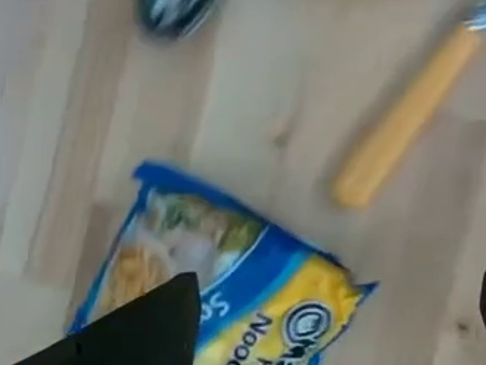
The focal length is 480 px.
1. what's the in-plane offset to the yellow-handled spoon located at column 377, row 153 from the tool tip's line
2.0 cm right and 0.6 cm up, roughly.
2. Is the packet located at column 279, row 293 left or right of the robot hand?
Should be left.
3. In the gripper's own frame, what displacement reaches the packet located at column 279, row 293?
It's 2.3 cm left, 4.3 cm down and 7.7 cm forward.
